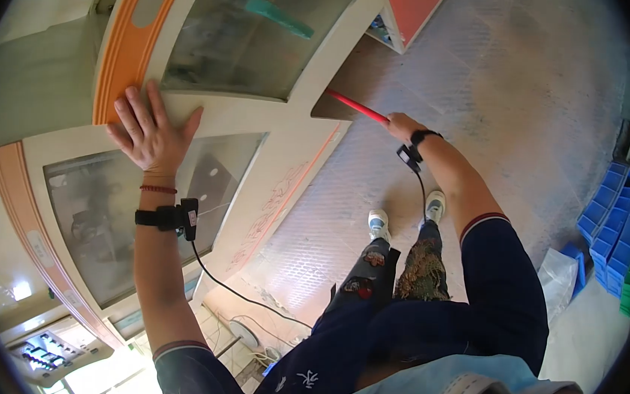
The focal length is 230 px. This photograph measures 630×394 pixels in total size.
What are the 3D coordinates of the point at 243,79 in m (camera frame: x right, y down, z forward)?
(-0.153, -0.249, 0.430)

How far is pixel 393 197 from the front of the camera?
1196 mm

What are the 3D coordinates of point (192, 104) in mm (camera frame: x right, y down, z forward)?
(-179, -132, 281)

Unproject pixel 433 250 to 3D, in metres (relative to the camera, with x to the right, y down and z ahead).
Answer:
(0.384, 0.181, 0.666)

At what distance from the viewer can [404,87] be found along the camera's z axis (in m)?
0.993

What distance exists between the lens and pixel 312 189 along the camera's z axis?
1.385 m

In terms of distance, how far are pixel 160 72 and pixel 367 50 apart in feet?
3.500

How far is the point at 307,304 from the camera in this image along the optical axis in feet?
5.619

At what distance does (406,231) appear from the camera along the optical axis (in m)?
1.189

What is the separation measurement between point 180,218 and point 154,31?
0.885ft

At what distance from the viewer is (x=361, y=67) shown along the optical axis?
101.8cm

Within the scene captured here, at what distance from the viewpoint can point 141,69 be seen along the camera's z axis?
0.177 metres

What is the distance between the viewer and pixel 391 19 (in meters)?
0.517

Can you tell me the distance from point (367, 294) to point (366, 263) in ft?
0.492

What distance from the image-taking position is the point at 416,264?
0.639 m

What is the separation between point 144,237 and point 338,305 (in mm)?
489

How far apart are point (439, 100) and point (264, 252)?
152.7cm
